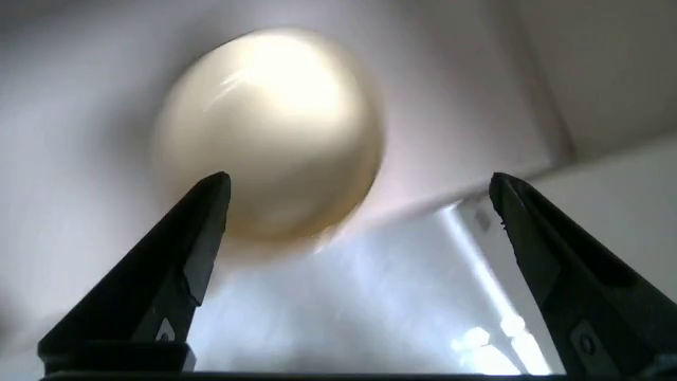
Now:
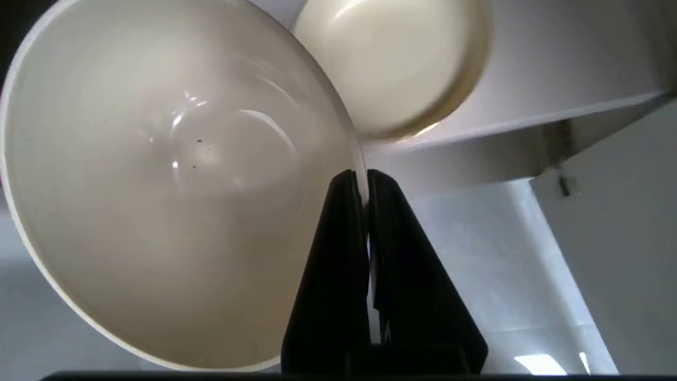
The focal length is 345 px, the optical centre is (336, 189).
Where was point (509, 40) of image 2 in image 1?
[408, 119]
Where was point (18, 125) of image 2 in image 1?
out of view
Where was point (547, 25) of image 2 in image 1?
[442, 102]
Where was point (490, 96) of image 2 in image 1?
[396, 181]
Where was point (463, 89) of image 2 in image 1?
[369, 175]
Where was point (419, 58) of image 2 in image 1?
[319, 142]
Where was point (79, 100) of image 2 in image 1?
out of view
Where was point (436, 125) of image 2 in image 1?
[345, 218]
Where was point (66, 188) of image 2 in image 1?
out of view
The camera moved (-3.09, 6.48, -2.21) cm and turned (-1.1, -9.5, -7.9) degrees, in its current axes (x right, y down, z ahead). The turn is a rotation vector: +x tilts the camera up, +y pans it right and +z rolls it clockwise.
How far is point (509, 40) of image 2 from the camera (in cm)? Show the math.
Same point in image 1: (408, 119)
Lens distortion: small
With the camera's turn undone = (408, 119) rotated by (1.1, 9.5, 7.9) degrees = (481, 123)
Disparity in y = 123 - 40 = 83 px
Pixels from centre = 123 - 189 = -66 px
Depth = (focal length * move down - pixels from centre * move ahead) / disparity = (345 * 6.48 - (-66) * (-2.21)) / 83 = (2235.6 - 145.86) / 83 = 2089.74 / 83 = 25.2 cm
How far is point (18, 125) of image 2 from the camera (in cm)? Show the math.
Same point in image 1: out of view, so can't triangulate
Estimated depth: about 13.2 cm
